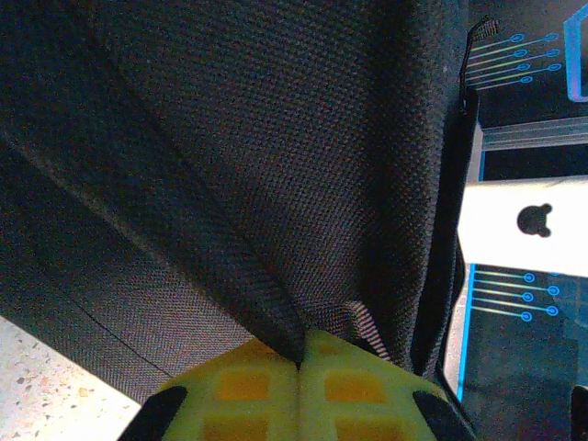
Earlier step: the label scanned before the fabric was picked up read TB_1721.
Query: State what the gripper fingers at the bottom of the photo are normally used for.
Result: They are used for grasping and holding objects.
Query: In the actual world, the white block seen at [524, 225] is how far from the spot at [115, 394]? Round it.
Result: 51 centimeters
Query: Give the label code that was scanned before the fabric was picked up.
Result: The scanned label code was TB_1721.
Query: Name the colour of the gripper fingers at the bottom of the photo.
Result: The gripper fingers are yellow-green.
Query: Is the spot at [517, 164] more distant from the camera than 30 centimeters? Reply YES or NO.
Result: YES
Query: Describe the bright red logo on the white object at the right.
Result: The logo is black, not red.
